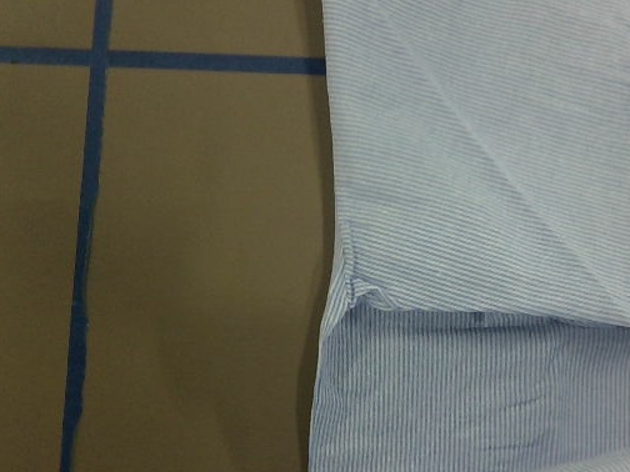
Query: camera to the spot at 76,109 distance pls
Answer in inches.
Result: 12.7in
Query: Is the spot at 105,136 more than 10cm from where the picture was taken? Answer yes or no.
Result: yes
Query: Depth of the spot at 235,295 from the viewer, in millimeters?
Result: 311mm
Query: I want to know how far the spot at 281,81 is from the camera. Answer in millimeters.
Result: 326mm
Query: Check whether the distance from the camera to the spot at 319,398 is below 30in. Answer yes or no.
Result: yes
